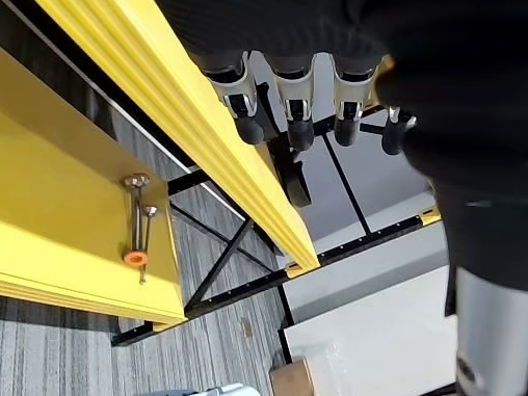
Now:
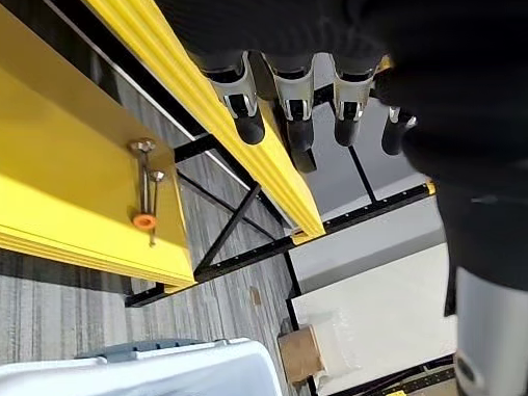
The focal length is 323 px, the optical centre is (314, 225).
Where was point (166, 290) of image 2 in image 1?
[155, 328]
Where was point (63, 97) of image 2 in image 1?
[58, 135]
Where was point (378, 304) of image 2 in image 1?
[373, 334]
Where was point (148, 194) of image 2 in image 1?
[140, 230]
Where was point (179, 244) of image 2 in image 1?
[170, 280]
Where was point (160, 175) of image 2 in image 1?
[153, 209]
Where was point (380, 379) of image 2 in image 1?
out of view
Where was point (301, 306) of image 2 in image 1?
[294, 336]
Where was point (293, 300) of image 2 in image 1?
[286, 331]
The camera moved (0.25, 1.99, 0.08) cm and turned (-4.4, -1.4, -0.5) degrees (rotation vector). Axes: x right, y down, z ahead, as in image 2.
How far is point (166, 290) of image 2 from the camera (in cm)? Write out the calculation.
Same point in image 1: (155, 328)
Lens distortion: small
With the camera's turn undone = (155, 328) rotated by (4.4, 1.4, 0.5) degrees = (167, 299)
Disparity in y = 299 - 290 = 9 px, too small to triangulate
Estimated depth ≈ 78.5 cm
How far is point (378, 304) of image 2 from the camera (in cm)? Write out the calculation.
Same point in image 1: (373, 334)
Lens distortion: small
With the camera's turn undone = (373, 334) rotated by (4.4, 1.4, 0.5) degrees = (379, 308)
Disparity in y = 308 - 304 = 4 px, too small to triangulate
Estimated depth ≈ 175.3 cm
